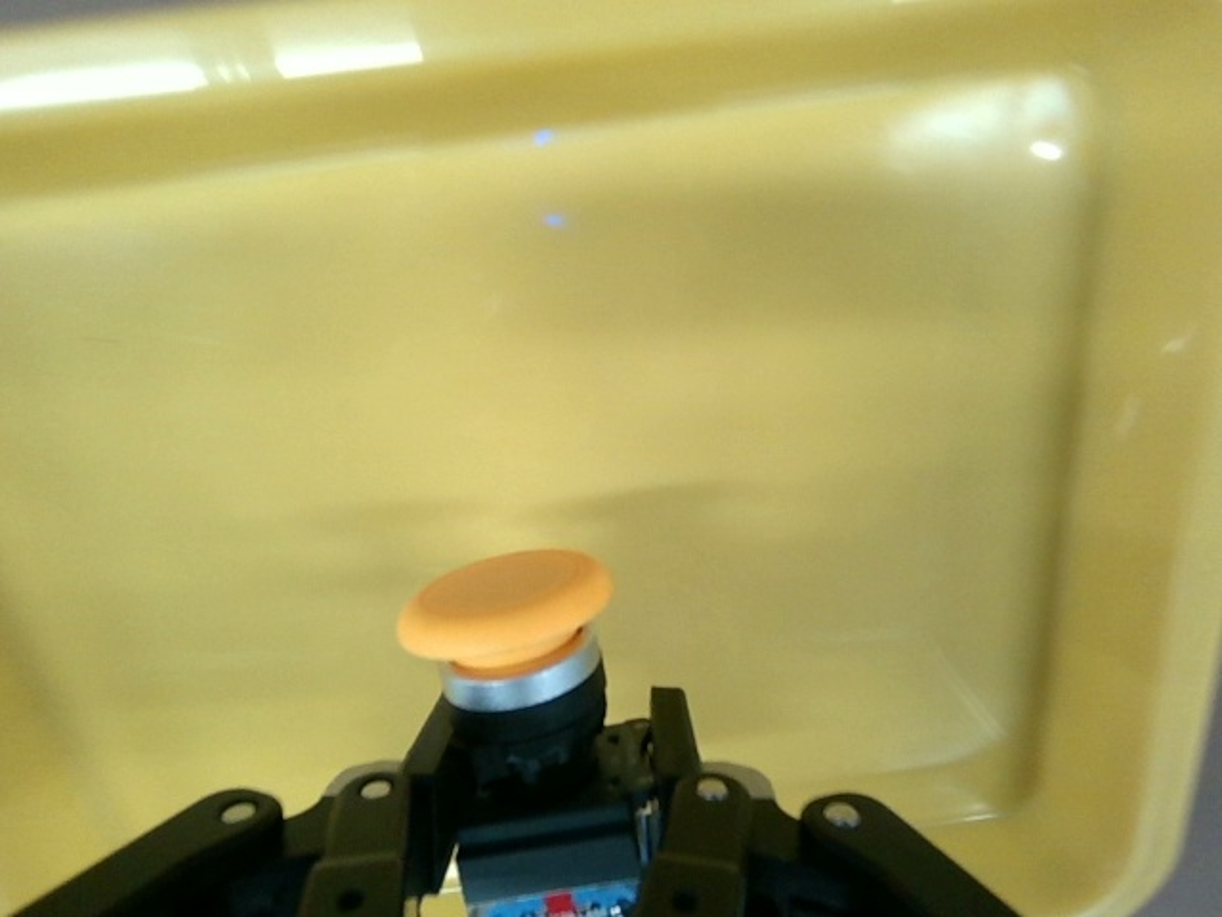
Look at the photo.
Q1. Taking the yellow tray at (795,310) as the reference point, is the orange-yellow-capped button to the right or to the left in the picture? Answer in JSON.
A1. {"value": "left"}

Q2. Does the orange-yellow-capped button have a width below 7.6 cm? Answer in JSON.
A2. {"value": true}

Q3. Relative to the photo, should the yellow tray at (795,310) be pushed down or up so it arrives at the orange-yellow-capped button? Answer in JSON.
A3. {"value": "down"}

